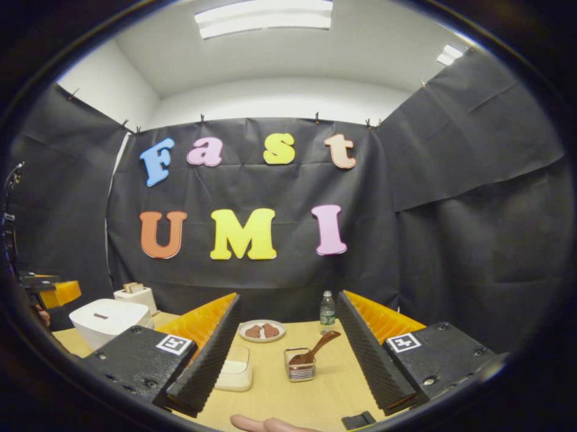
Question: For this photo, is the spot at 421,258 or the spot at 386,290 closer to the camera?
Answer: The spot at 421,258

Question: Which sits closer to the camera, the spot at 353,123 or the spot at 246,233, in this frame?
Answer: The spot at 246,233

Question: please estimate depth for the spot at 312,300
Answer: 907 millimetres

Question: I want to know how far the spot at 320,264 is from the camera.
Answer: 943 millimetres

